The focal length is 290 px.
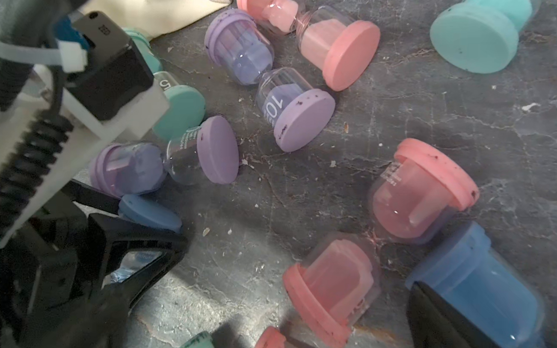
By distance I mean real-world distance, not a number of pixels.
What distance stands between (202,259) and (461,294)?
0.502 feet

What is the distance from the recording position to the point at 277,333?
16.4cm

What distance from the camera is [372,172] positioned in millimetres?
183

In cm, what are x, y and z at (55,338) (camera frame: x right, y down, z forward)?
(-5.5, 3.7, 7.3)

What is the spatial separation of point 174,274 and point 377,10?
9.08 inches

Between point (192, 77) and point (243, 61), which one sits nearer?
point (243, 61)

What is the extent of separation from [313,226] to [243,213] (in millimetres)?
50

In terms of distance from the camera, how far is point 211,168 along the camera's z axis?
197mm

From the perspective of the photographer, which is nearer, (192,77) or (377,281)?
(377,281)

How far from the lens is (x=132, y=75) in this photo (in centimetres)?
11.9

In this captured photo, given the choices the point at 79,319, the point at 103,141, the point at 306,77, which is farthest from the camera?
the point at 306,77

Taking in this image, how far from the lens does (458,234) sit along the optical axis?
0.141 metres

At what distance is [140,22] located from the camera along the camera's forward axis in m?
0.261

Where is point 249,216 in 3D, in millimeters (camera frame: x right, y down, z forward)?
(-21, 27, 204)

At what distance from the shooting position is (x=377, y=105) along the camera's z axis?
0.189 m

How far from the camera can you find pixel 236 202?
0.683 ft

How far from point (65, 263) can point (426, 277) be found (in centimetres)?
16.2

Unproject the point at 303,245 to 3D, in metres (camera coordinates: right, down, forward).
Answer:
(0.015, 0.042, 0.189)

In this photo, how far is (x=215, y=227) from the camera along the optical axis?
8.26 inches

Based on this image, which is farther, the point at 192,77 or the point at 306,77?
the point at 192,77

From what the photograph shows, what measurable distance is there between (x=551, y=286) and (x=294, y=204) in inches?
5.26

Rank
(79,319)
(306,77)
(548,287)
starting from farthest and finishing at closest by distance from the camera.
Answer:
(306,77) → (548,287) → (79,319)

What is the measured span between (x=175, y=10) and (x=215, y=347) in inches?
10.20
